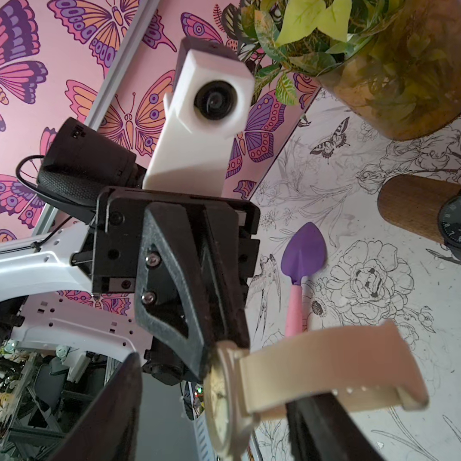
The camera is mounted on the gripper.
Seen from the wrist camera, the cream-strapped watch at x=250, y=376 is offset from the fingertips by 1 cm right.
